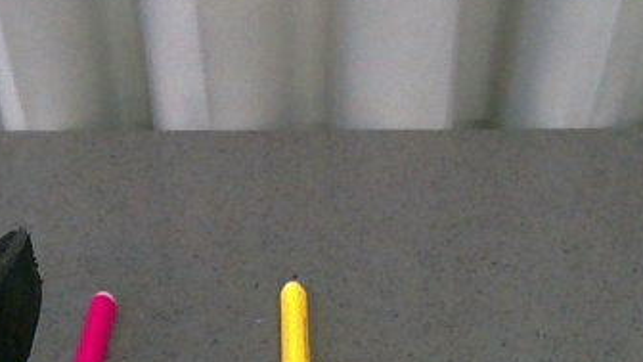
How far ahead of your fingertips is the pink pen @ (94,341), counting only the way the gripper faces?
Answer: 22.5cm
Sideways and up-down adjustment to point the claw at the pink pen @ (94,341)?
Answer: Left 11.2cm / down 27.1cm
